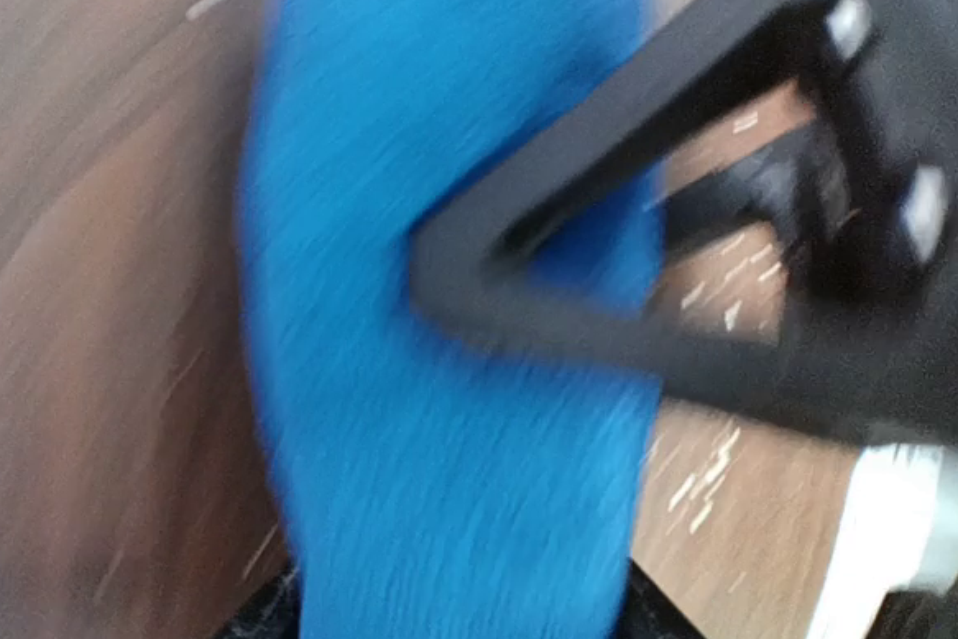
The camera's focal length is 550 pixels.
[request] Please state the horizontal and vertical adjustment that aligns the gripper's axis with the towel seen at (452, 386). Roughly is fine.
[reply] Shift it 1 mm left and 47 mm up.
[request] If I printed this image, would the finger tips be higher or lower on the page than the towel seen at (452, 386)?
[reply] In the image, the finger tips appear lower than the towel seen at (452, 386).
